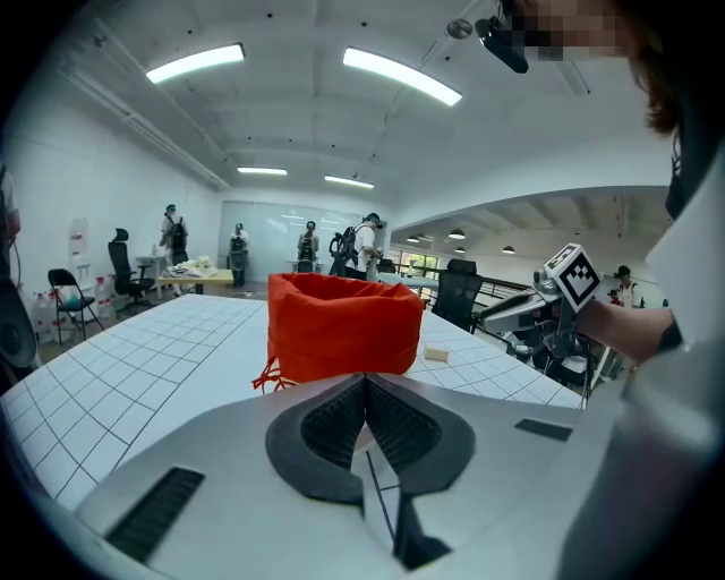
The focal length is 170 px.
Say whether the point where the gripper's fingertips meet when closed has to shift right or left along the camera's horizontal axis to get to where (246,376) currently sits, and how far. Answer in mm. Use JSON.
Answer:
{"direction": "left", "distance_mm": 222}

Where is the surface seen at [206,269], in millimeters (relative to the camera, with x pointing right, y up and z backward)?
(-1305, 163, -1126)

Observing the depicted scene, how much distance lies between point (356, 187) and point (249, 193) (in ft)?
10.698

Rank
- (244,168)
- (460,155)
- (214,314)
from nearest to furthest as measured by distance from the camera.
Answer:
(214,314)
(460,155)
(244,168)

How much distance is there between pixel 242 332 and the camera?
0.406 meters

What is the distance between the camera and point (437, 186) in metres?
3.327

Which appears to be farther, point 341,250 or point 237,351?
point 341,250

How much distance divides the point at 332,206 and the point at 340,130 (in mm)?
2202

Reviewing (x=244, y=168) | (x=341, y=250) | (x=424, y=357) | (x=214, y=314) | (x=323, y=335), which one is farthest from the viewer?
(x=244, y=168)

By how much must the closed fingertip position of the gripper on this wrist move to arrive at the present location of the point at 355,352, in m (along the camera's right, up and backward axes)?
(-0.014, 0.004, -0.016)

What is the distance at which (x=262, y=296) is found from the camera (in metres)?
3.318

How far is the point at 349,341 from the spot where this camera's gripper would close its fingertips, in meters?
0.027

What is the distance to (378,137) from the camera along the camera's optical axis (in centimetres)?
302.5

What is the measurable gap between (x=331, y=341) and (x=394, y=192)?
608.8 cm

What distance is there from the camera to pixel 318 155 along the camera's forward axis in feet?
12.327

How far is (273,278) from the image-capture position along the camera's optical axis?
17.0 cm

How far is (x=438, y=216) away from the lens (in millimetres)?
3471

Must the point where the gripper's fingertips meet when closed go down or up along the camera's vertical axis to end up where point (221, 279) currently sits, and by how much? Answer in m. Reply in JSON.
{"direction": "up", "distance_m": 0.130}

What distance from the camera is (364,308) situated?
0.408 ft

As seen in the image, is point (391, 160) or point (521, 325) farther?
point (391, 160)

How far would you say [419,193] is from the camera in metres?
4.041

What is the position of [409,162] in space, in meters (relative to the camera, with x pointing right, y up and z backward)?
(1.203, 3.314, -3.818)

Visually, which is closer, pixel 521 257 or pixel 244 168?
pixel 244 168

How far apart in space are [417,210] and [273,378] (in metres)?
4.845

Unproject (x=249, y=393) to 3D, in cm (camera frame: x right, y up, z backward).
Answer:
(-18.5, -17.1, -22.2)

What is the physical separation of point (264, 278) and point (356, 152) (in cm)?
433.0

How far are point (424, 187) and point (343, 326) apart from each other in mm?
4790
